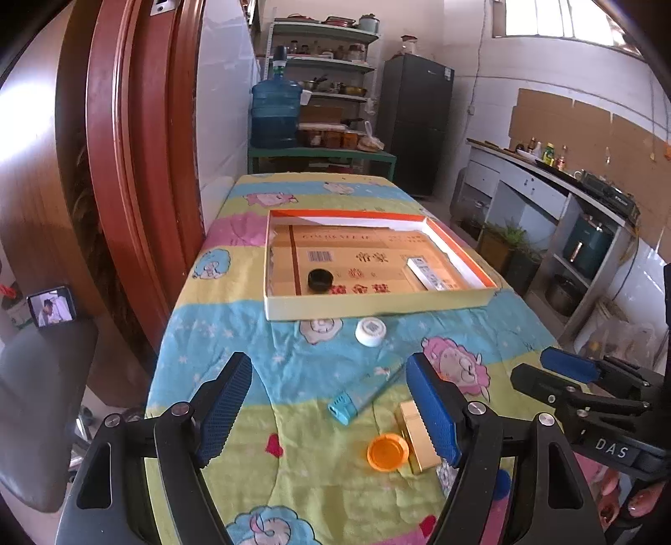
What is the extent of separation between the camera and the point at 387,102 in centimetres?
193.4

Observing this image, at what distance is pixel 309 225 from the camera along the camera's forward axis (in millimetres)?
445

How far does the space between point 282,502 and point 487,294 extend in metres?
0.331

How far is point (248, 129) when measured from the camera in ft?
3.458

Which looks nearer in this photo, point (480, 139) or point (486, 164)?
point (486, 164)

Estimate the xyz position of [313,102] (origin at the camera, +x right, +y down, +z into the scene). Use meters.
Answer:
(-0.171, -1.779, 2.030)

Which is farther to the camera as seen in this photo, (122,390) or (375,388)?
(122,390)

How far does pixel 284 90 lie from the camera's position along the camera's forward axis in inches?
39.94

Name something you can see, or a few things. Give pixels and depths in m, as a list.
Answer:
- smooth orange cap (387, 452): 0.161 m
- soft quilted cartoon cloth (203, 349): 0.223 m
- ridged white cap (370, 330): 0.251 m
- shallow cardboard tray (377, 303): 0.273 m
- shiny gold rectangular box (413, 436): 0.163 m
- white oblong box (427, 273): 0.344 m

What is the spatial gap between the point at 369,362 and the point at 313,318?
0.075 metres

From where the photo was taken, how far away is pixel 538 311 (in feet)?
3.511

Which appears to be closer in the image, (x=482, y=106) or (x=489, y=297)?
(x=489, y=297)

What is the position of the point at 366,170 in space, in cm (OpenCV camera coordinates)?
(37.6, -123.6, 253.1)

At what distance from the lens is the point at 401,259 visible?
1.265ft

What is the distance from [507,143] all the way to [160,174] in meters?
2.365

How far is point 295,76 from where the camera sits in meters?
1.867

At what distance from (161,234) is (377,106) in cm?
248.6

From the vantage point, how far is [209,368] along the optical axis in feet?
0.683
